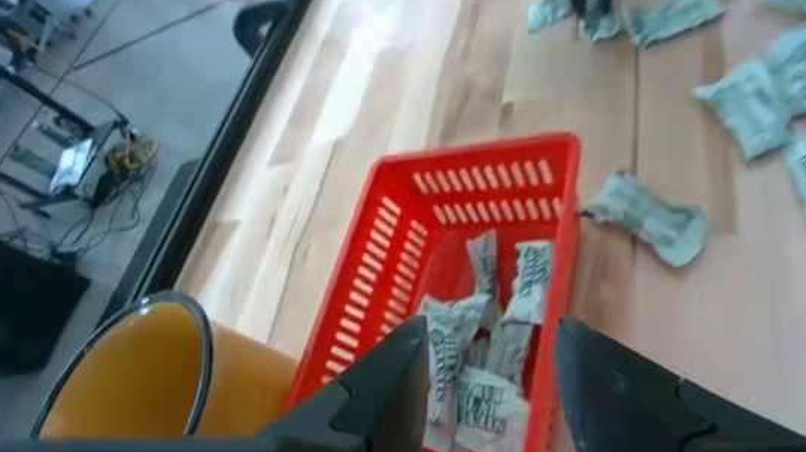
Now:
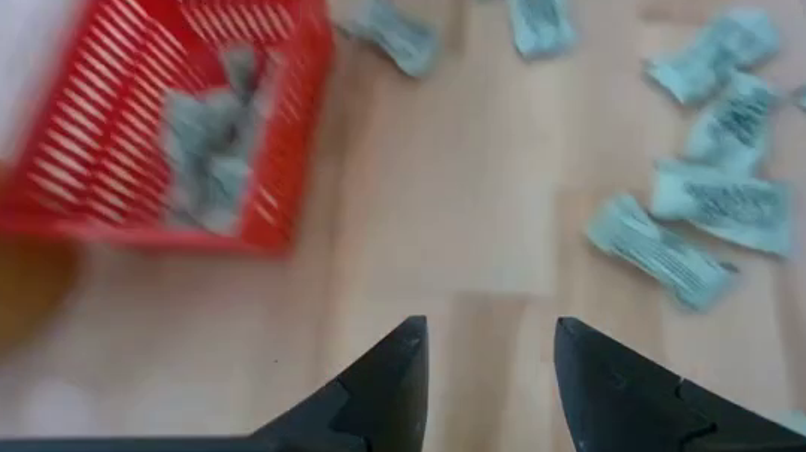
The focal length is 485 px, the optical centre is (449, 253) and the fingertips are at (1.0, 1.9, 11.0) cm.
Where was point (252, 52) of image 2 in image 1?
[495, 238]
